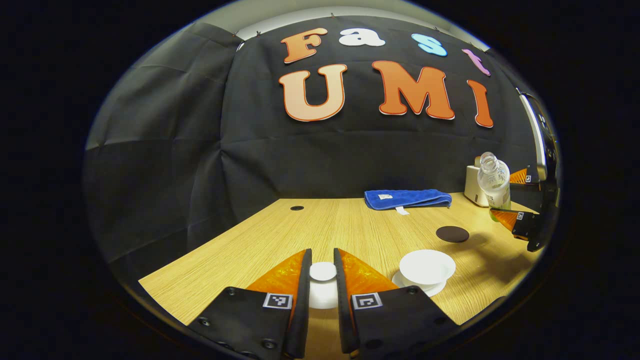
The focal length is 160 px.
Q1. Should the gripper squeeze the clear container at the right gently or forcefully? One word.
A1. Gently

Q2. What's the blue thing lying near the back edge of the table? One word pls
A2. Cloth

Q3. depth from camera for the point seen at (322, 272)
A3. 0.100 metres

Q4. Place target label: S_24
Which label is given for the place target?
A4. S_24

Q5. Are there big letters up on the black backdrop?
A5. Yes, there are

